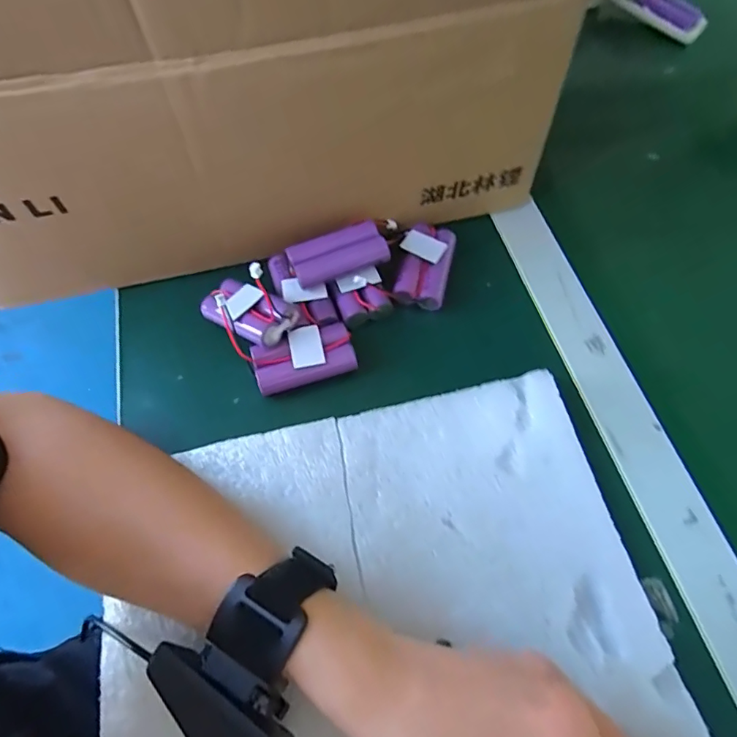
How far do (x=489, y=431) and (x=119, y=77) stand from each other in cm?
27.1

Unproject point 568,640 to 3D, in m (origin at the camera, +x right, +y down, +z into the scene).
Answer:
(0.103, 0.140, 0.261)

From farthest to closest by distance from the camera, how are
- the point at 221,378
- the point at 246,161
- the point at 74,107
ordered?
the point at 221,378
the point at 246,161
the point at 74,107

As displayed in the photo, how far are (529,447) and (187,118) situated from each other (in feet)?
0.871

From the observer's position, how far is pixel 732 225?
1351mm

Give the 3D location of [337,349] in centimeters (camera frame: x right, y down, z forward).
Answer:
(-2.1, -1.3, 33.6)

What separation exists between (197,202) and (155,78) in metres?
0.086

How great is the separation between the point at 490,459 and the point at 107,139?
278 millimetres

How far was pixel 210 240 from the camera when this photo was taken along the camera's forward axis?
0.355 m

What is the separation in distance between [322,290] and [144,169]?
130mm

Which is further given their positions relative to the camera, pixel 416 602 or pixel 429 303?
pixel 429 303

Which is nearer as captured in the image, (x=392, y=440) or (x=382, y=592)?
(x=382, y=592)

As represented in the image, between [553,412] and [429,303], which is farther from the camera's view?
[429,303]

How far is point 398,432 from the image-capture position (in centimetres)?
31.3

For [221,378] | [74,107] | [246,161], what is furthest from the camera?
[221,378]

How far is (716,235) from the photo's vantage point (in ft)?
4.487

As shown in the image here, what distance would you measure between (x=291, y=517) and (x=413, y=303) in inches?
6.74

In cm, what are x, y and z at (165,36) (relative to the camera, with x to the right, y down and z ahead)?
(-9.2, -15.0, 22.9)

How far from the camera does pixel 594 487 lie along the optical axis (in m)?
0.295

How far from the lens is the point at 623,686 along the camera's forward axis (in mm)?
249

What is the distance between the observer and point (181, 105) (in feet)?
0.848

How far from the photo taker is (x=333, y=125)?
0.295m

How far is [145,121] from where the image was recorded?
0.263 m
